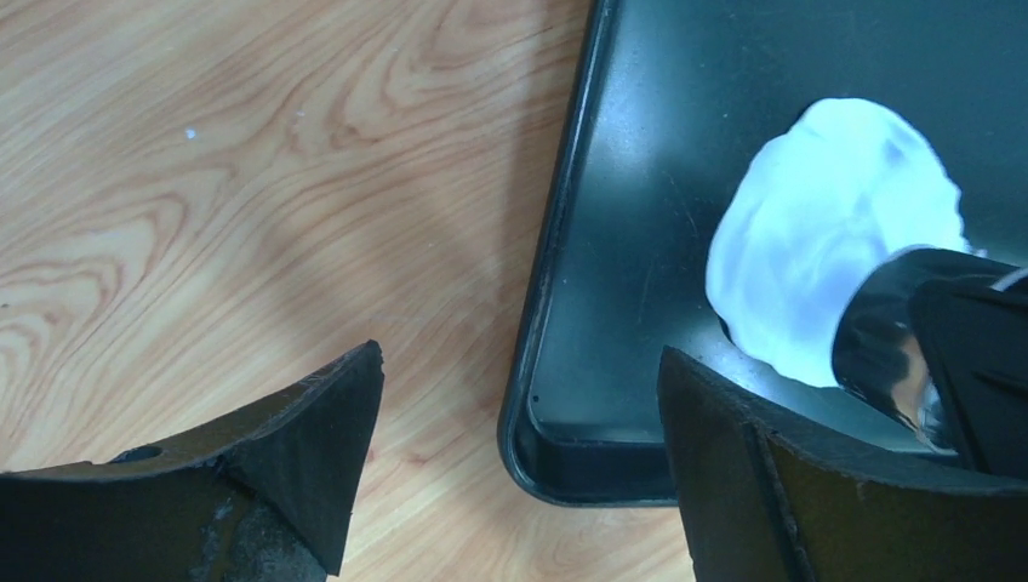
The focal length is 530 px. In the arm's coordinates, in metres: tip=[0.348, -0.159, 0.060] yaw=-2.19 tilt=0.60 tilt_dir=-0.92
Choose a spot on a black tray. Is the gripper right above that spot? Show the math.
Black tray: at (704, 72)
Where the gripper would land: (492, 300)
Offset right in the picture: about 0.075 m
Offset up in the picture: about 0.081 m
Picture right, in the arm's axes = (cos(yaw), sin(yaw)) = (cos(-2.19), sin(-2.19)) = (-0.580, -0.814)
Picture up, in the arm's axes = (-sin(yaw), cos(yaw)) = (0.814, -0.580)
Move = offset right * picture right + offset up * picture up = 0.075 * (-0.580, -0.814) + 0.081 * (0.814, -0.580) = (0.022, -0.108) m
Target = tip + move = (0.348, -0.159) + (0.022, -0.108) = (0.370, -0.267) m
Length of the move = sqrt(0.022^2 + (-0.108)^2) = 0.110 m
Lined up (within 0.02 m)? 0.110 >= 0.02, so no
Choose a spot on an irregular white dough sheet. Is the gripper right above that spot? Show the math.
Irregular white dough sheet: at (847, 197)
Where the gripper would land: (492, 300)
Offset right in the picture: about 0.147 m
Offset up in the picture: about 0.037 m
Picture right, in the arm's axes = (cos(yaw), sin(yaw)) = (cos(-2.19), sin(-2.19)) = (-0.580, -0.814)
Picture up, in the arm's axes = (-sin(yaw), cos(yaw)) = (0.814, -0.580)
Move = offset right * picture right + offset up * picture up = 0.147 * (-0.580, -0.814) + 0.037 * (0.814, -0.580) = (-0.055, -0.141) m
Target = tip + move = (0.348, -0.159) + (-0.055, -0.141) = (0.293, -0.300) m
Length of the move = sqrt((-0.055)^2 + (-0.141)^2) = 0.151 m
Lined up (within 0.02 m)? 0.151 >= 0.02, so no
